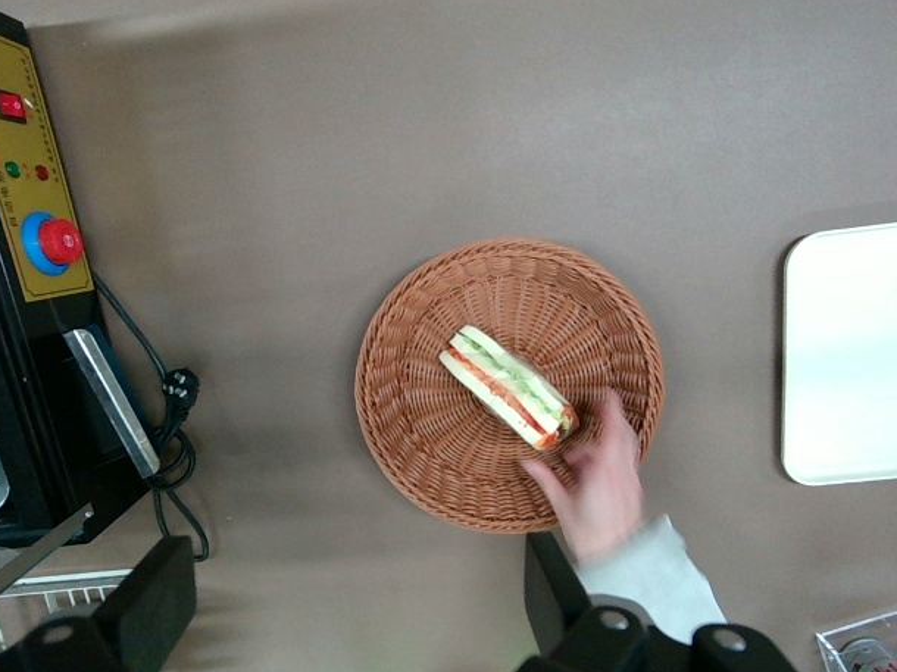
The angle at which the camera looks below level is 79 deg.
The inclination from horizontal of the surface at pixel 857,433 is 1 deg.
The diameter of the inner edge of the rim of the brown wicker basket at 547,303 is 269 mm.
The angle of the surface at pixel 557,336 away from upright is 88 deg.
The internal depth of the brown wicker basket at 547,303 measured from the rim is 47 mm.
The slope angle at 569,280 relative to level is 59 deg.
